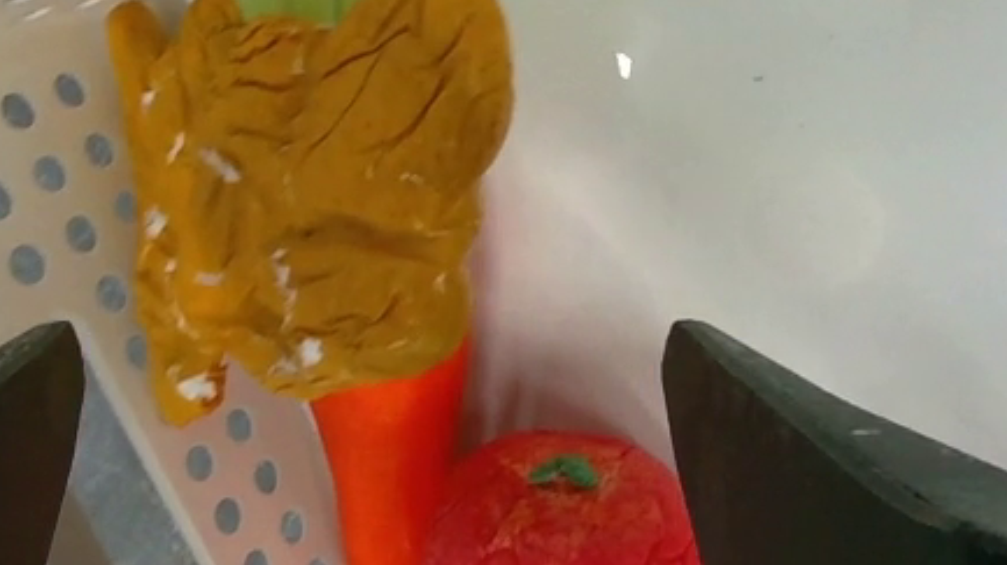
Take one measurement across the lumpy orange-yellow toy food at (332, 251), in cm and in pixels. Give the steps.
Real size ~ 6.0 cm
Edge pixels: (303, 18), (349, 387)
Size in the image = sqrt((349 - 303)**2 + (387 - 18)**2) = 372 px
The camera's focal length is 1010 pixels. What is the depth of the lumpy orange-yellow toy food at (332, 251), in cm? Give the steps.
Depth = focal length * real size / size in the image = 1010 * 6.0 / 372 = 16.3 cm
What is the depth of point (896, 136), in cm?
17.6
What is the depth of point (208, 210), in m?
0.173
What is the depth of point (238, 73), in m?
0.165
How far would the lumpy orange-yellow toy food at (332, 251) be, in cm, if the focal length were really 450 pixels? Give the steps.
Depth = focal length * real size / size in the image = 450 * 6.0 / 372 = 7.3 cm
